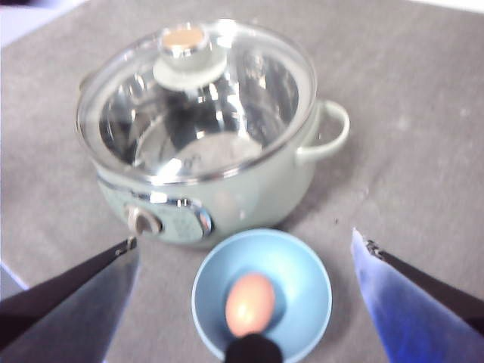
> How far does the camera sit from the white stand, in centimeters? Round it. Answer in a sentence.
I don't see a white stand.
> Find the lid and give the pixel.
(199, 102)
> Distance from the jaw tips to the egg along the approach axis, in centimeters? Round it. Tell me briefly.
Roughly 14 cm.
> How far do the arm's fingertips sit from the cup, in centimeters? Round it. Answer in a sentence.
This photo doesn't show any cup.
